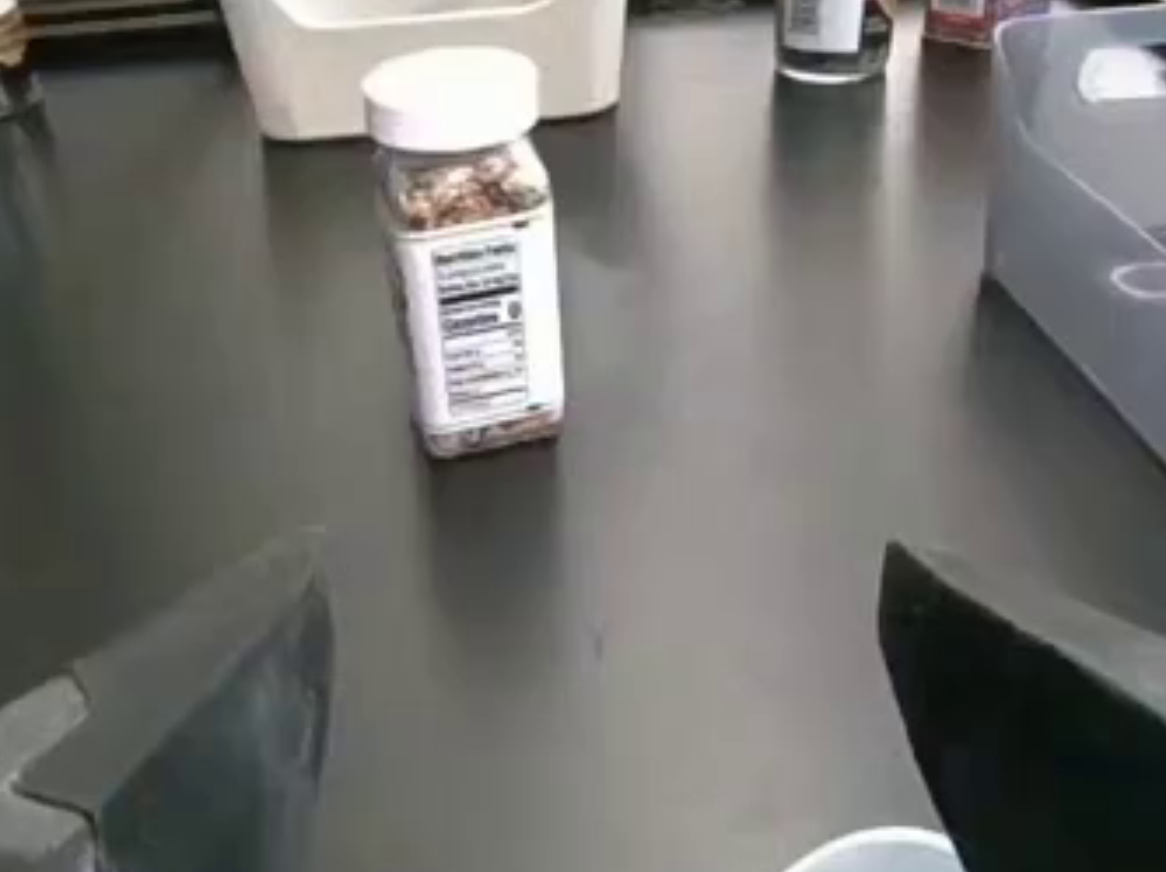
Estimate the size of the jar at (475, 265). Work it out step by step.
True size: about 11.4 cm
Endpoints: (446, 51), (501, 447)
Size in pixels = sqrt((501 - 446)^2 + (447 - 51)^2) = 400 px
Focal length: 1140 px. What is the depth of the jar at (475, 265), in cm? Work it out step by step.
Depth = focal length * true size / size in pixels = 1140 * 11.4 / 400 = 32.5 cm
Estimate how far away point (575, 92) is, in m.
0.556
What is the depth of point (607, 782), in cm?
23.5
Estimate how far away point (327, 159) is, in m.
0.551
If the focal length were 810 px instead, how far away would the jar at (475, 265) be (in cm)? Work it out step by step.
Depth = focal length * true size / size in pixels = 810 * 11.4 / 400 = 23.1 cm
